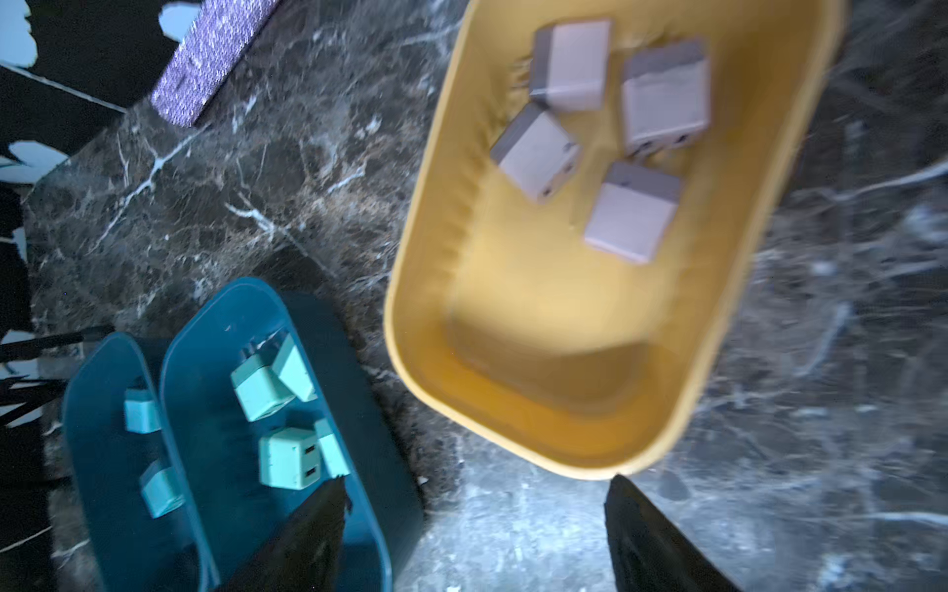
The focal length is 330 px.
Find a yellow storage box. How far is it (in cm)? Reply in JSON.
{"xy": [512, 334], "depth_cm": 23.7}
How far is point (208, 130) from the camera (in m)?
0.357
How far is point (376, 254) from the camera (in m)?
0.280
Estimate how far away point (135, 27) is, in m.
0.345
